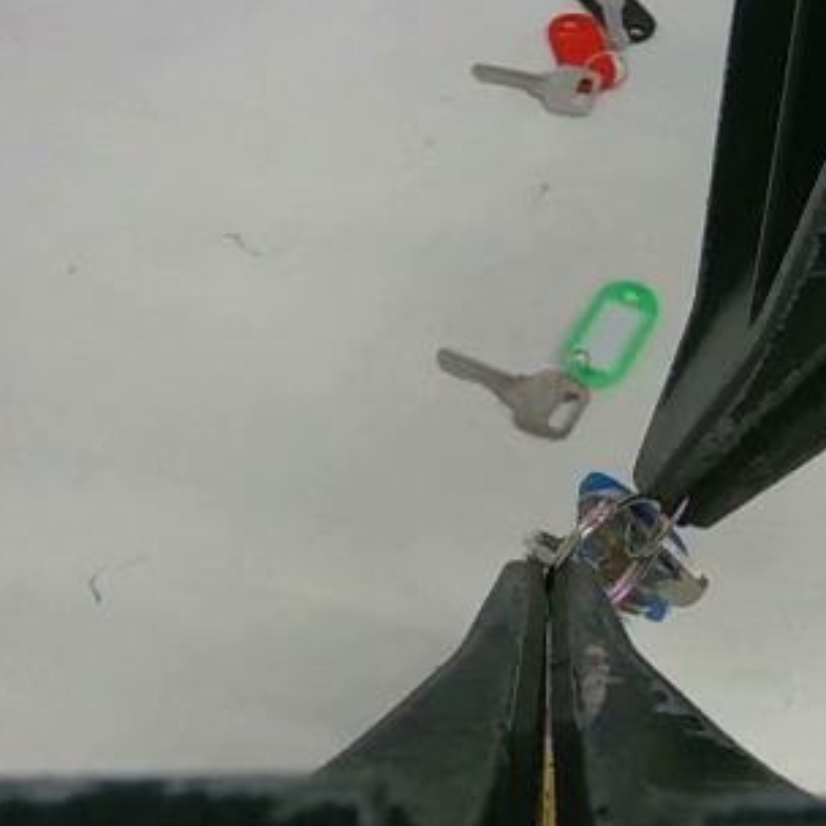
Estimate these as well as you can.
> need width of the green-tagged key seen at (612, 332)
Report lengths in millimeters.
Looks like 23 mm.
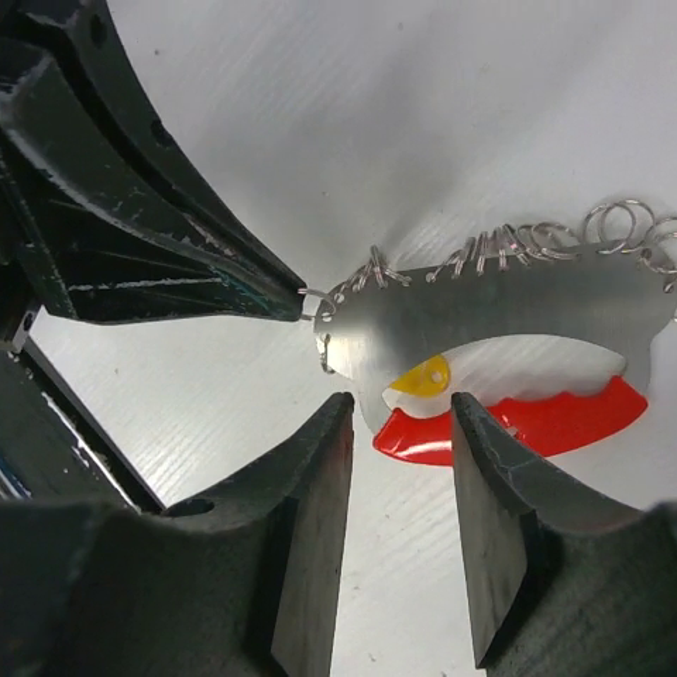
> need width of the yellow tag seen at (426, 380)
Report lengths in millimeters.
Looks like 16 mm.
